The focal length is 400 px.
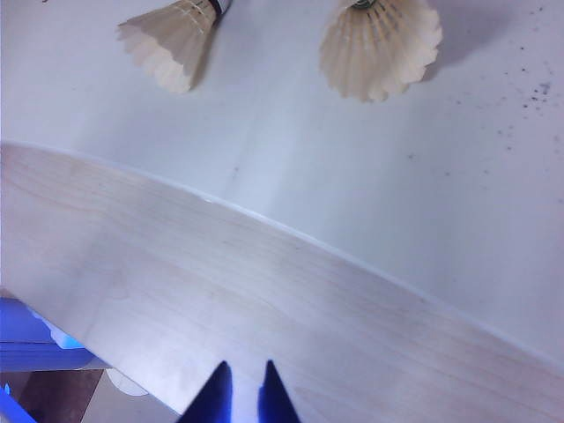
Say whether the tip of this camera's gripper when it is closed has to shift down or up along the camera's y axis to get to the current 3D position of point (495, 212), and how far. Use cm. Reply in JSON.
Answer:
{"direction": "up", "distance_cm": 3.6}

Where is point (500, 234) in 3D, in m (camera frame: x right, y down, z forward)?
(0.099, 0.011, 0.186)

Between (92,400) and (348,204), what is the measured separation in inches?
44.96

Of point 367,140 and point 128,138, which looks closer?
point 367,140

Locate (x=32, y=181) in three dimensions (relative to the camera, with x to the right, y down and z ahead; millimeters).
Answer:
(-289, -33, 457)

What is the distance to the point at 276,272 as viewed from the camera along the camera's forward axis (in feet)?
0.964

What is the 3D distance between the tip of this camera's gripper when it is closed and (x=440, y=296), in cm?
12.4

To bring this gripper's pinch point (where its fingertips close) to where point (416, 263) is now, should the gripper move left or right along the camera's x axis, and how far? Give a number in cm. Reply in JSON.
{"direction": "right", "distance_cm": 7.3}

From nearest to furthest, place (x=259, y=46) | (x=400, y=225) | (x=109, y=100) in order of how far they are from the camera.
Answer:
(x=400, y=225) → (x=259, y=46) → (x=109, y=100)

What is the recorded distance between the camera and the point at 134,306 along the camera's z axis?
1.120 feet

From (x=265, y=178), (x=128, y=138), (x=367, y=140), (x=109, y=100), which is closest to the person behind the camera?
(x=367, y=140)

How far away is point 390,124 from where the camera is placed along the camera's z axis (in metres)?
0.225

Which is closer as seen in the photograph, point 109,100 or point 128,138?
point 128,138

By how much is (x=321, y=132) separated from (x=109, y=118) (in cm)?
19.4

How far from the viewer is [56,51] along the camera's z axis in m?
0.404

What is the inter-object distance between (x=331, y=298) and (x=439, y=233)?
9.9 centimetres

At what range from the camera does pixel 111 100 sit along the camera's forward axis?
34.2cm

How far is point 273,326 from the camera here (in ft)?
0.929

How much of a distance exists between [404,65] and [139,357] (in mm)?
290

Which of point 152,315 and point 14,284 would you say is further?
point 14,284

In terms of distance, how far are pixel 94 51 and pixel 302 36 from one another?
218mm

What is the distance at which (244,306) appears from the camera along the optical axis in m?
0.297

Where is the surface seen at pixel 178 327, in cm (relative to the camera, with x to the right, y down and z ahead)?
(-8.6, 9.2, 31.7)

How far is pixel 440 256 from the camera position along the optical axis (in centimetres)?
19.4

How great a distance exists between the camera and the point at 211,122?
28.4 cm

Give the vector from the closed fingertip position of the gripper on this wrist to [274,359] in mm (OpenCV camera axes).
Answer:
(0, 65, 181)

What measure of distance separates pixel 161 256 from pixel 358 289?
0.174 metres
